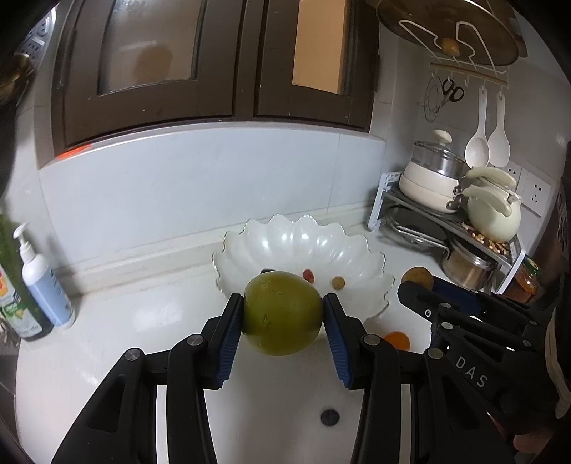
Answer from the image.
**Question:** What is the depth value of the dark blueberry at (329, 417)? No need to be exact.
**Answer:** 7 inches from the camera.

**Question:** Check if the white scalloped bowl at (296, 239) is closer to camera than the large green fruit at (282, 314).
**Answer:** no

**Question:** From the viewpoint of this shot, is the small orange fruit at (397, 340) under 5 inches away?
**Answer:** no

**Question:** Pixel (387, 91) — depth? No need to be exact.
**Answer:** Its depth is about 18 inches.

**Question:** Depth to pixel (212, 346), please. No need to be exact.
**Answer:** Depth: 3 inches.

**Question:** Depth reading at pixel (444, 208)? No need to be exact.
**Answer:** The depth is 16 inches.

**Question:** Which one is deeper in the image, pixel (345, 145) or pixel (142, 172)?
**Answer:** Pixel (345, 145) is more distant.

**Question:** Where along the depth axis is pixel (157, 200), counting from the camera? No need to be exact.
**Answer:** The camera is 12 inches from pixel (157, 200).

